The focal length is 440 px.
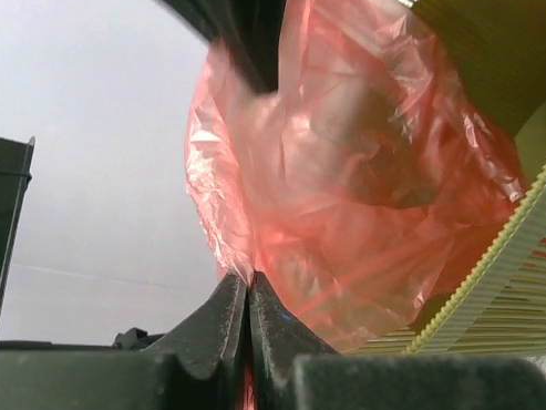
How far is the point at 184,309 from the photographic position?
67.5 cm

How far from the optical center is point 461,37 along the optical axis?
14.15 inches

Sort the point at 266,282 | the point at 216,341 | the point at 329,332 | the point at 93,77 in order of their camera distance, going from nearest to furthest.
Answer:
the point at 216,341
the point at 266,282
the point at 329,332
the point at 93,77

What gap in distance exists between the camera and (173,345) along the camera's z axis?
0.079 meters

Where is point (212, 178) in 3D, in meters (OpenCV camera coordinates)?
(-0.026, -0.011, 0.184)

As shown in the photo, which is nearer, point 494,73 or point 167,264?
point 494,73

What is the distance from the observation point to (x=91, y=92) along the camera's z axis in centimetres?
62.8

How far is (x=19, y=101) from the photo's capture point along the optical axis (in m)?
0.582

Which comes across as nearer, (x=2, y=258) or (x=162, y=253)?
(x=2, y=258)

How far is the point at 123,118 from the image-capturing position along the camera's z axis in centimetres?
64.9

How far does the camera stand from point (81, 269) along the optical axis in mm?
606

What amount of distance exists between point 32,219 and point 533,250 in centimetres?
60.1

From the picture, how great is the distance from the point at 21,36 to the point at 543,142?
65.0cm

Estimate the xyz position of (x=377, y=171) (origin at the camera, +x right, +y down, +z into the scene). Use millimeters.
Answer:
(63, -20, 269)

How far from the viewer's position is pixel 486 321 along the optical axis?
0.582 feet

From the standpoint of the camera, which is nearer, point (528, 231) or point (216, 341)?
point (216, 341)

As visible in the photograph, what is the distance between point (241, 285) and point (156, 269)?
0.567 metres

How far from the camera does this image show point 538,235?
0.147m

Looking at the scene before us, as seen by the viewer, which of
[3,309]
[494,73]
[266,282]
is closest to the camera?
[266,282]

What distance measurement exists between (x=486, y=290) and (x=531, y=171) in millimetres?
339

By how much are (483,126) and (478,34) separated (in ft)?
0.316

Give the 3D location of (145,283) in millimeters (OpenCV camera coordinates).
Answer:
(-194, 119, 648)

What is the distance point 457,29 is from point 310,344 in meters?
0.346
